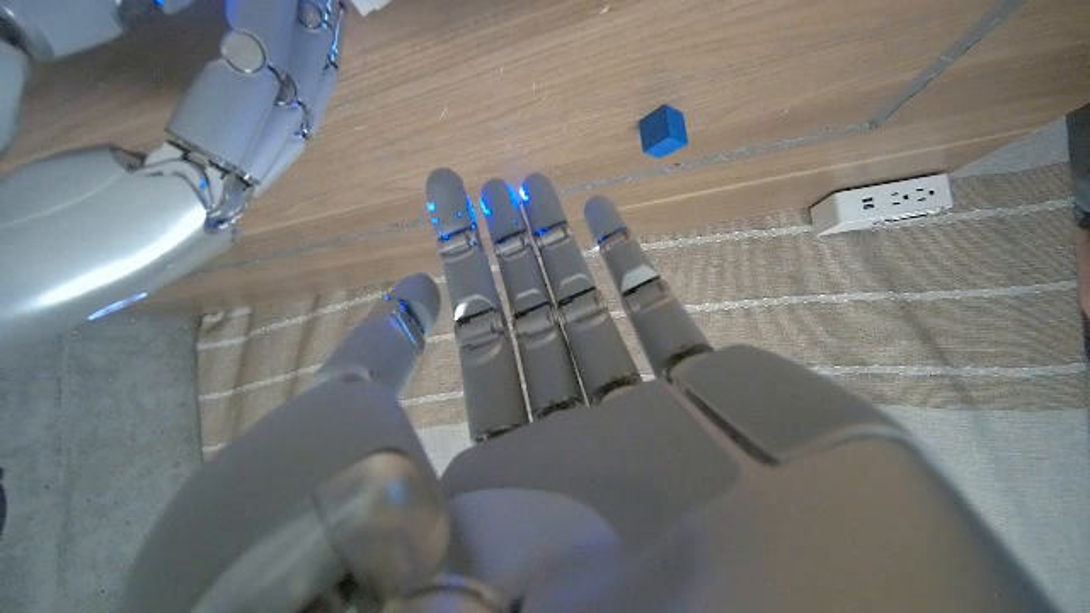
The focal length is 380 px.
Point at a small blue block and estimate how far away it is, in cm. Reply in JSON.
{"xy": [663, 130], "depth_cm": 29.3}
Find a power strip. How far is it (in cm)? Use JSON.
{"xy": [877, 201], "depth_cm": 51.7}
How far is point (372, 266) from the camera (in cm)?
65.3
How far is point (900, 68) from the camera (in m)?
0.276
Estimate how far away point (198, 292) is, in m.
0.690
